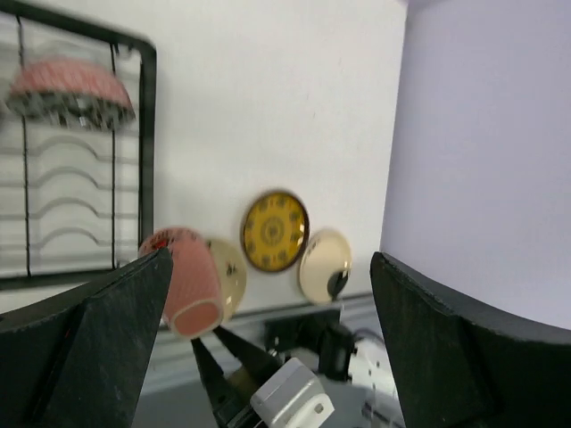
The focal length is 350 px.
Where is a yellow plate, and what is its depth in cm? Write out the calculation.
Location: (277, 220)
Edges: (262, 270), (288, 192)
Span in the image = sqrt((288 - 262)**2 + (270 - 192)**2) = 82 px
Actual span ~ 15.0 cm
Distance = focal length * actual span / span in the image = 350 * 15.0 / 82 = 64.0 cm
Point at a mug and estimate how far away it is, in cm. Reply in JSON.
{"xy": [193, 311], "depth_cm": 27.9}
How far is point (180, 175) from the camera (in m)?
0.52
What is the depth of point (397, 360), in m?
0.11
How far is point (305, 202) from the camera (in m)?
0.68
